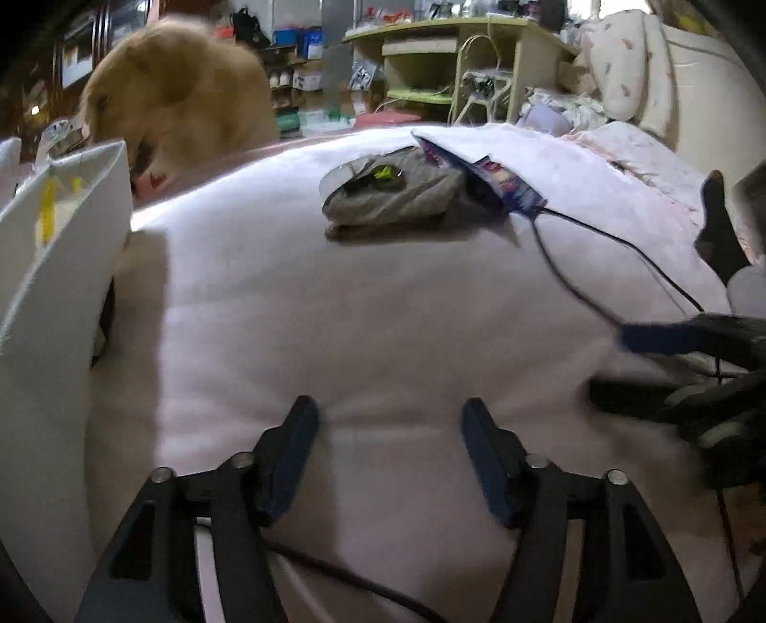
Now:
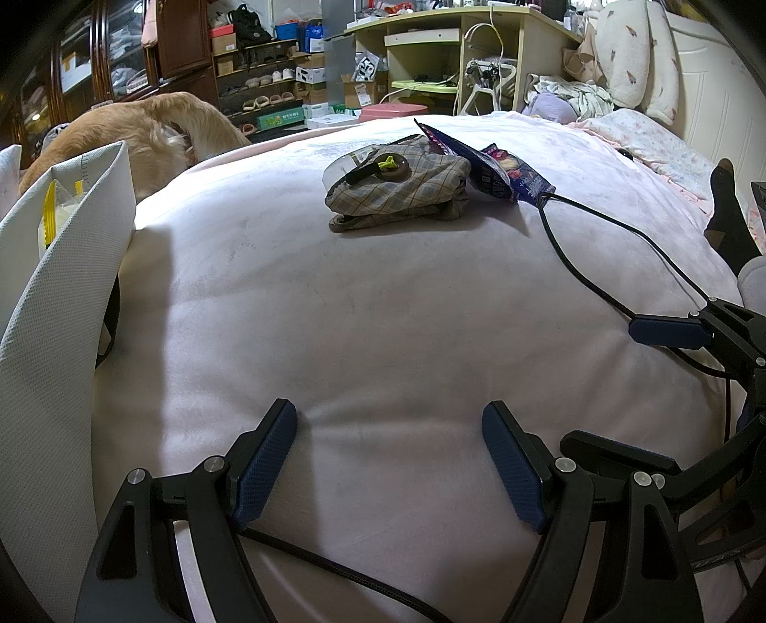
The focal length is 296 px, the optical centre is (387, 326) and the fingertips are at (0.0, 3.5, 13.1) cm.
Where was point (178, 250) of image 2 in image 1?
[175, 254]
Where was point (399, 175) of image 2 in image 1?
[394, 186]
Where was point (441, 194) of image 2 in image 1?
[436, 205]
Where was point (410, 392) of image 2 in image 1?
[406, 398]
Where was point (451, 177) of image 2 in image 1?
[445, 189]
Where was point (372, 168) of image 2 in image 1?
[368, 178]
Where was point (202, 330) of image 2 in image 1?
[199, 334]
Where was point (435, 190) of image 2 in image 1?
[430, 202]
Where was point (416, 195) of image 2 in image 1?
[411, 206]
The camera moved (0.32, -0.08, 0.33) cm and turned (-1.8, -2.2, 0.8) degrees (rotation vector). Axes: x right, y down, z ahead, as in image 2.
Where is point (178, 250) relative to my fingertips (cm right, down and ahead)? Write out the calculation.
In image 1: (175, 254)
Lens distortion: too large to triangulate
Depth by eye ≈ 17.3 cm
Right of the camera ≈ -15.4 cm
Down from the camera ≈ -5.6 cm
Offset = (right, down, depth) - fingertips = (-15.4, -5.6, 17.3) - (0.0, 3.5, 13.1) = (-15.4, -9.1, 4.2) cm
If I closed now, would that point be between the fingertips? no
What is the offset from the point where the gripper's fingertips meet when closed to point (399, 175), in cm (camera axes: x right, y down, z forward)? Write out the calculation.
In image 1: (394, 186)
Lens distortion: small
With the camera's turn undone = (394, 186) rotated by (1.8, 2.2, -0.8) degrees = (404, 174)
Shift in x = 404 - 399 = 5 px, too small to triangulate
Depth by eye ≈ 16.0 cm
Right of the camera ≈ 0.7 cm
Down from the camera ≈ -9.0 cm
Offset = (right, down, depth) - fingertips = (0.7, -9.0, 16.0) - (0.0, 3.5, 13.1) = (0.7, -12.5, 2.9) cm
If I closed now, would that point be between the fingertips? no
